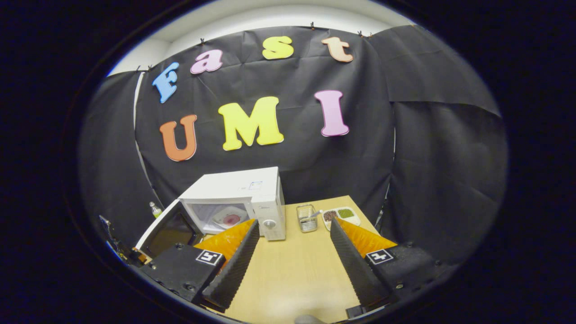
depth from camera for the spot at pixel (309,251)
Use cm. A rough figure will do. 44 centimetres
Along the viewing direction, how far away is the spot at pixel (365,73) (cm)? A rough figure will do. 68 centimetres
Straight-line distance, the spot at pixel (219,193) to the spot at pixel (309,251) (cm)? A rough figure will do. 43 centimetres
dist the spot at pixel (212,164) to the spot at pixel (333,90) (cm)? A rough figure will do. 91 centimetres
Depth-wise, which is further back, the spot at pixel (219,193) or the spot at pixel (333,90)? The spot at pixel (333,90)
